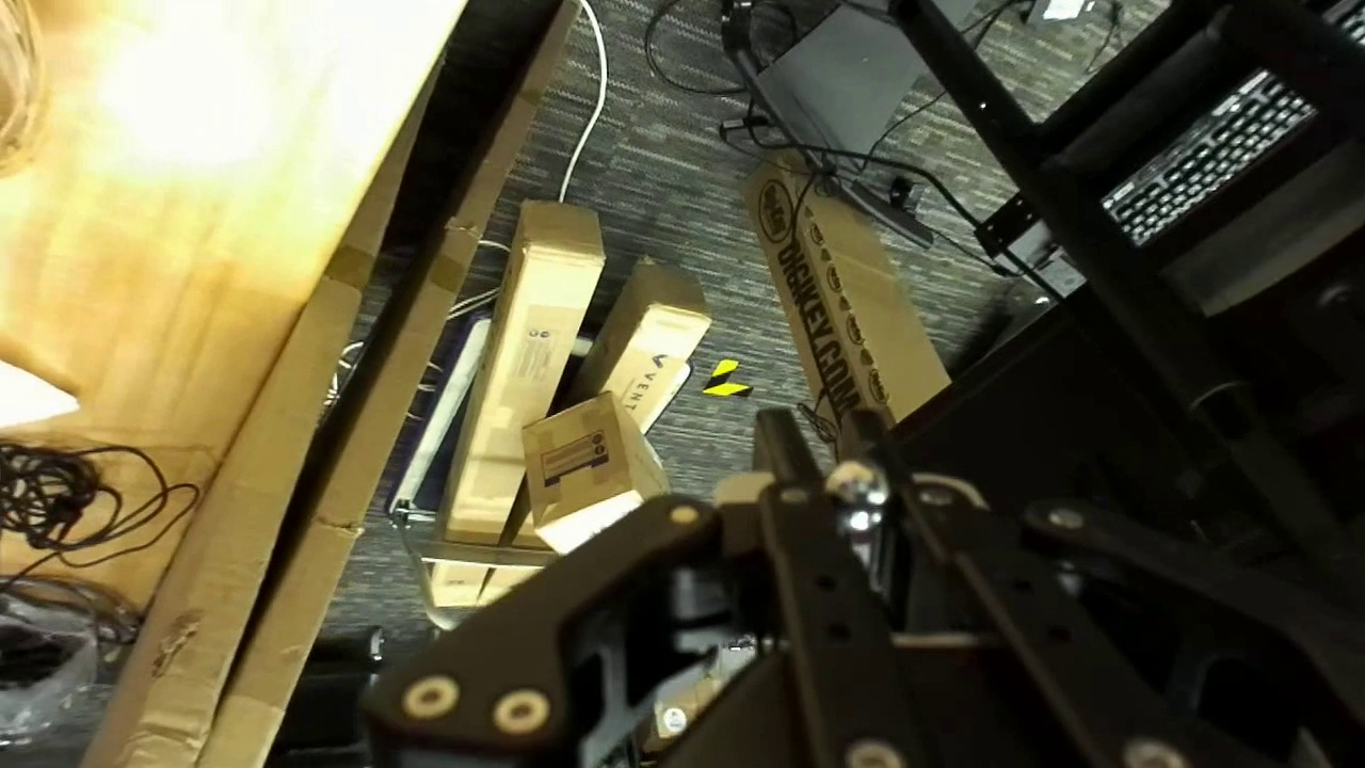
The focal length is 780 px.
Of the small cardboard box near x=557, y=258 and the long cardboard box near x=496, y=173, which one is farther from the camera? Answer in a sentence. Out of the long cardboard box near x=496, y=173 and the small cardboard box near x=557, y=258, the one further from the camera is the small cardboard box.
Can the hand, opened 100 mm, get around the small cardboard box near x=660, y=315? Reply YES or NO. NO
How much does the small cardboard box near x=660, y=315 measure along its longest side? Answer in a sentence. Taking its longest dimension, the small cardboard box near x=660, y=315 measures about 325 mm.
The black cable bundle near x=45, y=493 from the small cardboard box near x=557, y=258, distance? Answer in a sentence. The black cable bundle near x=45, y=493 and the small cardboard box near x=557, y=258 are 894 mm apart.
